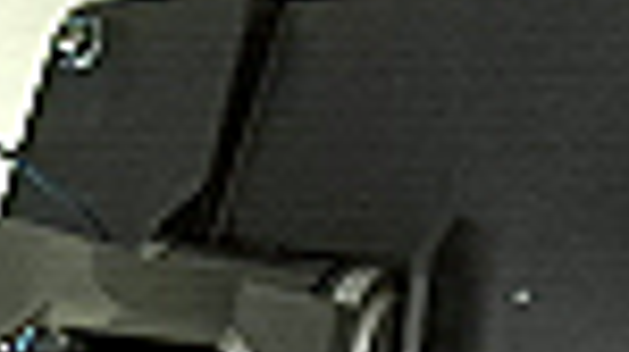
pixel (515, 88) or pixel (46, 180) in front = Pixel (515, 88).
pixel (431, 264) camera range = 44.1cm.
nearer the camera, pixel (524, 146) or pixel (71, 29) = Pixel (524, 146).
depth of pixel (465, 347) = 45.0cm.
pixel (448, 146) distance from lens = 52.4cm.
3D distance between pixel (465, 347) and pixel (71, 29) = 45.7cm.
